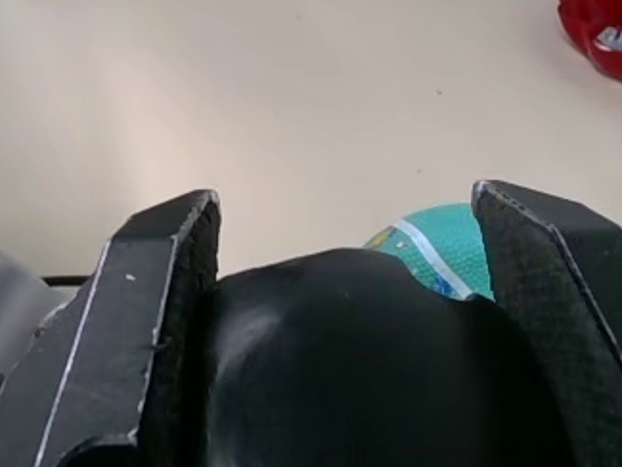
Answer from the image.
- Give me the depth of the point at <362, 272>. [cm] No need to be exact.
- 8 centimeters
- Checking: how far is the black T-handle at <370, 439> from the point at <211, 245>, in cm? No need to be exact.
- 3 centimeters
- I need to know which is nearer the camera, the point at <488, 190> or the black T-handle at <370, 439>.
- the black T-handle at <370, 439>
- Determine whether the point at <211, 245> or the point at <613, 362> is closer to the camera.
- the point at <613, 362>
- Please tell me the depth of the point at <266, 381> as seen from the camera. [cm] No need to be exact.
- 7 centimeters
